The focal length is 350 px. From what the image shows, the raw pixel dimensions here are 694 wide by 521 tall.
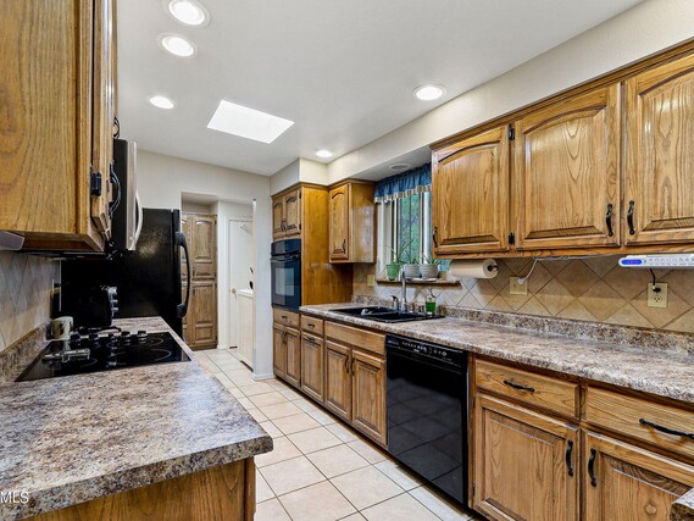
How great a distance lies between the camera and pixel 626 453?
1.25 meters

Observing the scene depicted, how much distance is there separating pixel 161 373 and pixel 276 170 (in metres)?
3.05

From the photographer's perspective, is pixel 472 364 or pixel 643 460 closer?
pixel 643 460

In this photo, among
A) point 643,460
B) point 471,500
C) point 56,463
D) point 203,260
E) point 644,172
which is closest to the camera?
point 56,463

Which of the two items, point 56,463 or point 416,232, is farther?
point 416,232

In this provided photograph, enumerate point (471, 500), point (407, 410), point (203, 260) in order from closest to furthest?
point (471, 500) < point (407, 410) < point (203, 260)

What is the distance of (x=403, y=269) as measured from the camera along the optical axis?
291 cm

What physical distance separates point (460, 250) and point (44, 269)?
2.40 m

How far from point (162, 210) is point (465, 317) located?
2.48m

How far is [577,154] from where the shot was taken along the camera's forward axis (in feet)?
5.55

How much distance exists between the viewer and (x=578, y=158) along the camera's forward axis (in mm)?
1688

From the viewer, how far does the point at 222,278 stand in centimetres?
509

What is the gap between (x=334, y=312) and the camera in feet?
9.68

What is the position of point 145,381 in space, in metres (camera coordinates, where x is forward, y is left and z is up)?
(1.12, 0.66, -0.39)

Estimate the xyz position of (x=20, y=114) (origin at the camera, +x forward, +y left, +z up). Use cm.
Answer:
(55, 54, 24)

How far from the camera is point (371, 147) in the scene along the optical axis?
3025mm

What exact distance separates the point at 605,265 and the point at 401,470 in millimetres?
1659

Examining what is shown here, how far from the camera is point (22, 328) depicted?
4.58 ft

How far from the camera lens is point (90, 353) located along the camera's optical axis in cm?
153

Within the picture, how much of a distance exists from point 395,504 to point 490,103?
229cm

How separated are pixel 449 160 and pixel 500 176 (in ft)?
1.33

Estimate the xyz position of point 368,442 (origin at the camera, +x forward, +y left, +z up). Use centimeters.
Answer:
(255, -15, -132)

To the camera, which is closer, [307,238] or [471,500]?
[471,500]
